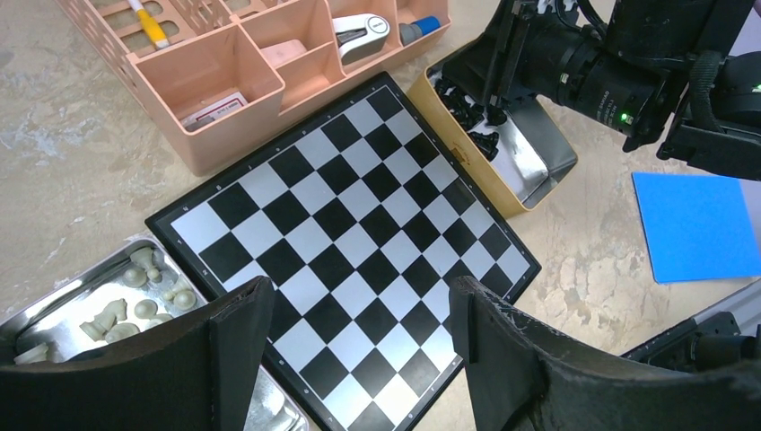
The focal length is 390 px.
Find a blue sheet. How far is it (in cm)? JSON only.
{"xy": [693, 208], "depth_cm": 58.6}
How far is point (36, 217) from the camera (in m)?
0.291
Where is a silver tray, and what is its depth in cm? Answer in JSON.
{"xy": [46, 323], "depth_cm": 27.3}
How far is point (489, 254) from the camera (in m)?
0.416
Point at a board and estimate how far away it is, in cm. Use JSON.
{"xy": [350, 215], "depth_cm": 36.8}
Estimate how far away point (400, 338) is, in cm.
35.8
